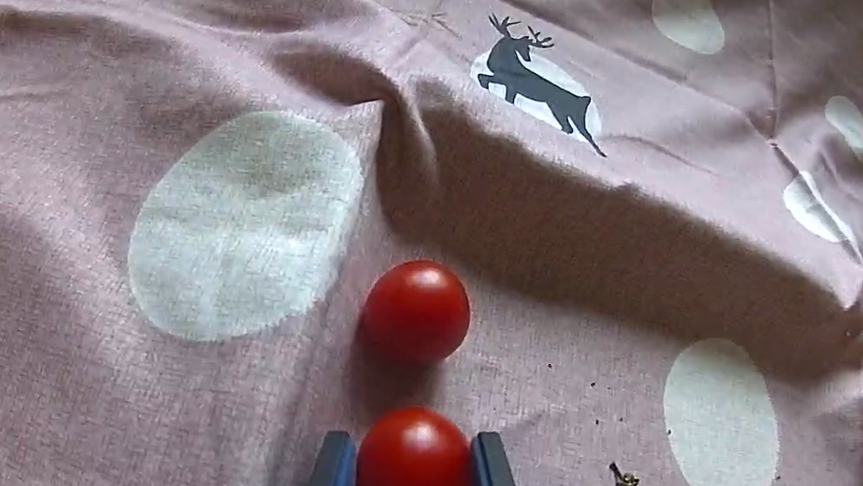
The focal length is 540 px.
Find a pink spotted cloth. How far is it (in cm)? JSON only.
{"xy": [51, 259], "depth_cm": 12.0}
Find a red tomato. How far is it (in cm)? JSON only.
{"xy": [418, 307], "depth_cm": 13.5}
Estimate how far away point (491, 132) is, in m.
0.161
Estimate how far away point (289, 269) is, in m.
0.120
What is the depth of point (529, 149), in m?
0.163
